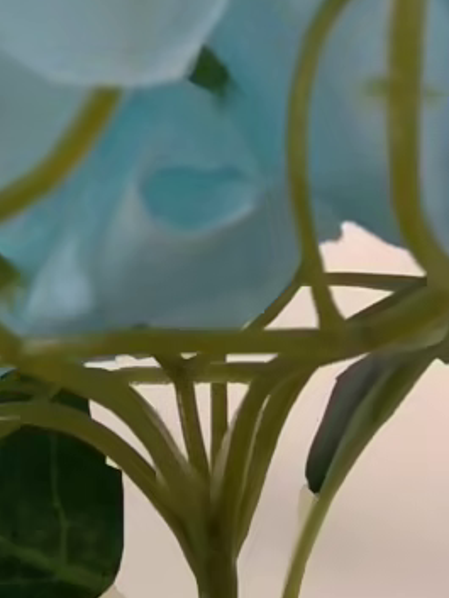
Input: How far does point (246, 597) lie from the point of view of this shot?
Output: 31.4cm
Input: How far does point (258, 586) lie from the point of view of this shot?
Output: 31.2cm
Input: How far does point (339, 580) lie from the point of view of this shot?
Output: 29.1cm
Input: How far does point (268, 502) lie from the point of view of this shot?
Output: 32.5cm
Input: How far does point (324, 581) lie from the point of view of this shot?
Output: 29.5cm
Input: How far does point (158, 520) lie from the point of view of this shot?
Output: 36.2cm
